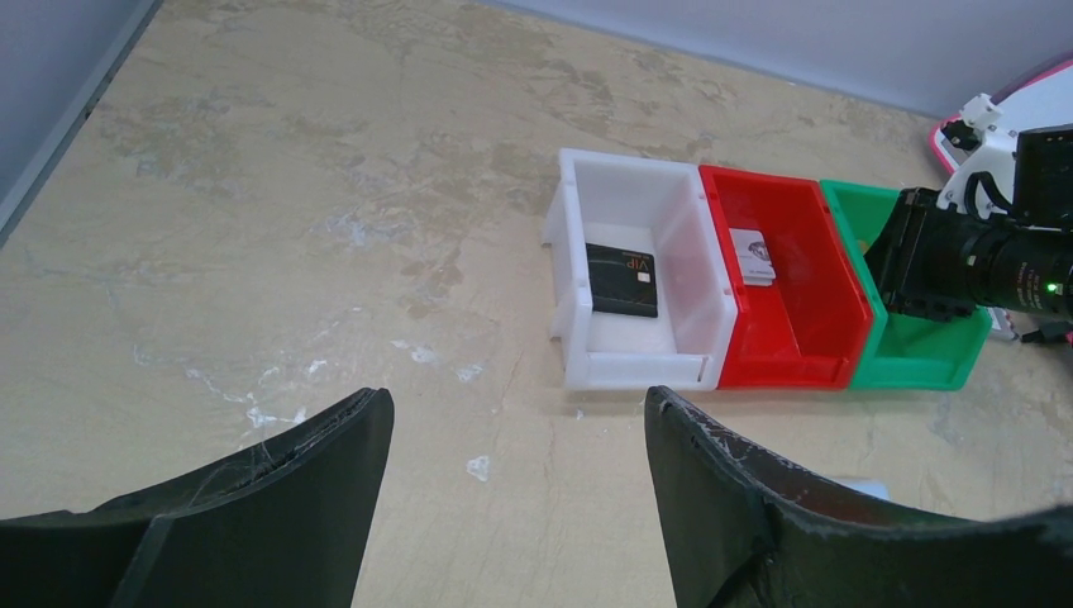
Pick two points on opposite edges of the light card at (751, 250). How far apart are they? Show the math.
True span ≈ 5.8 cm
Edge pixels: (746, 229), (761, 286)
Span in pixels = √((761 − 746)² + (286 − 229)²) = 59 px
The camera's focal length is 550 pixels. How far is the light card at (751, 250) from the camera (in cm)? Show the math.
Depth = focal length × true span / span in pixels = 550 × 5.8 / 59 = 54.1 cm
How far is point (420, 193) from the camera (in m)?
0.469
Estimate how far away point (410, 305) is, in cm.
41.5
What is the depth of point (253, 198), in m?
0.427
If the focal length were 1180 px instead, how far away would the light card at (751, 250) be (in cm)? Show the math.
Depth = focal length × true span / span in pixels = 1180 × 5.8 / 59 = 116.0 cm
